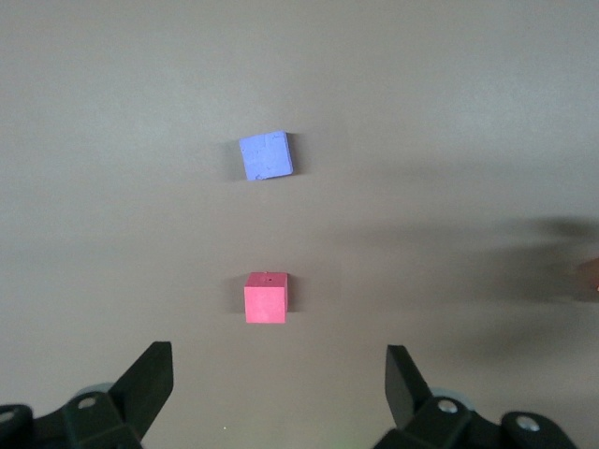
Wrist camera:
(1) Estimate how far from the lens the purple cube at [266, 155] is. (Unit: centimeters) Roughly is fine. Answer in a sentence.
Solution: The z-distance from the camera to the purple cube at [266, 155] is 49 centimeters.
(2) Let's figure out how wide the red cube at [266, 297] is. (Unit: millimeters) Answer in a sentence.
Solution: A grasp on the red cube at [266, 297] requires a jaw opening of about 66 millimeters.
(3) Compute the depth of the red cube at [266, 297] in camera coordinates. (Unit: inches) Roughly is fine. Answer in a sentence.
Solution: Along the camera's viewing axis, the red cube at [266, 297] is 21 inches out.
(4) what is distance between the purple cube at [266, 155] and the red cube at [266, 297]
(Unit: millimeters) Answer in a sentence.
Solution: The actual distance between the purple cube at [266, 155] and the red cube at [266, 297] is close to 208 millimeters.
